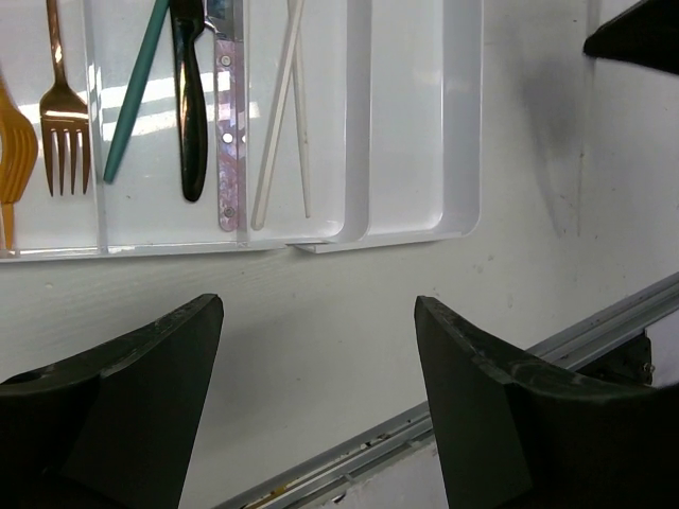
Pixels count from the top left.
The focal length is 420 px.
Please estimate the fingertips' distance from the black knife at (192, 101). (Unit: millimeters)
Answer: Close to 170mm.
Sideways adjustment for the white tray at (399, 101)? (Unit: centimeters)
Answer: Should be 6cm to the right.
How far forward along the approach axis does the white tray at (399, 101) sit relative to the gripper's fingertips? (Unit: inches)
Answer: 8in.
